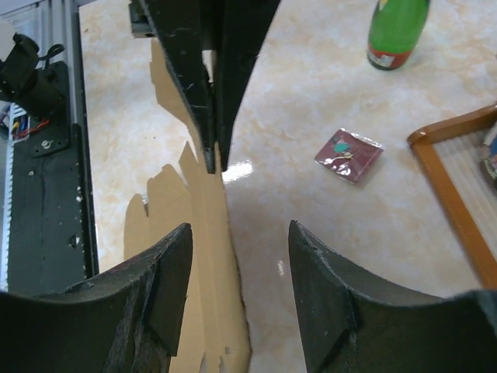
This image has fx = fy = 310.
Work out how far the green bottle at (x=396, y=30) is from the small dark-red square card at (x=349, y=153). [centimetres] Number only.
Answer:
16.8
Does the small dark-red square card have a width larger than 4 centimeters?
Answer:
Yes
